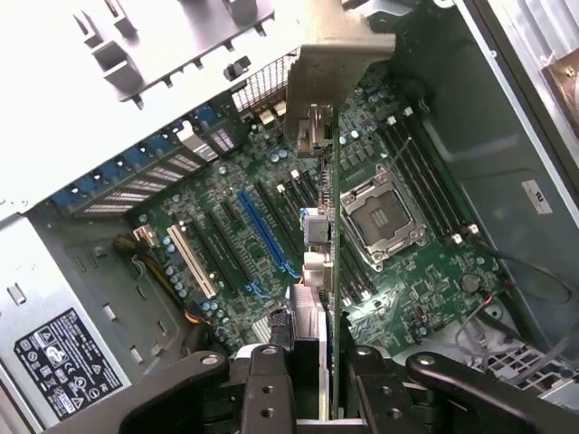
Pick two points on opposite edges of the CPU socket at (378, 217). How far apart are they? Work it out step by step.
Real size ≈ 8.4 cm
Edge pixels: (358, 185), (399, 250)
Size in pixels = √((399 - 358)² + (250 - 185)²) = 77 px
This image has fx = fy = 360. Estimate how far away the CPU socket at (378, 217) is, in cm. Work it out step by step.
Depth = focal length × real size / size in pixels = 360 × 8.4 / 77 = 39.3 cm
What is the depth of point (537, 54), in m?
0.402
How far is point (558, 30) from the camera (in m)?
0.400
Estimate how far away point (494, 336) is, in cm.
41.2
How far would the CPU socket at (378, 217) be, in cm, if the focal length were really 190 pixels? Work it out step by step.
Depth = focal length × real size / size in pixels = 190 × 8.4 / 77 = 20.7 cm
